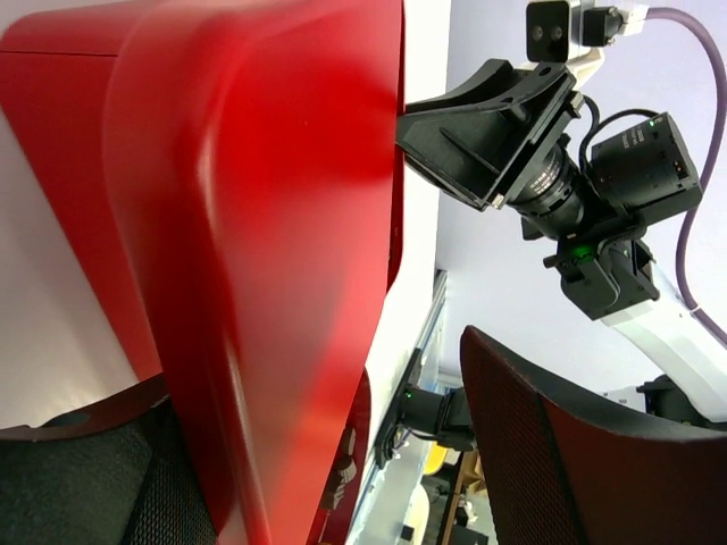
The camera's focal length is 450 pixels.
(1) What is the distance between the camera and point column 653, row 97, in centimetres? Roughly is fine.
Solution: That's 61 cm.
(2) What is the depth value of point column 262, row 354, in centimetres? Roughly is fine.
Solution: Estimated at 9 cm.
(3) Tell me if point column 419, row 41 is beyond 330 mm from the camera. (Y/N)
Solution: Y
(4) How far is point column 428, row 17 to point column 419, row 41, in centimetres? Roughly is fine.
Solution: About 4 cm, straight-line.
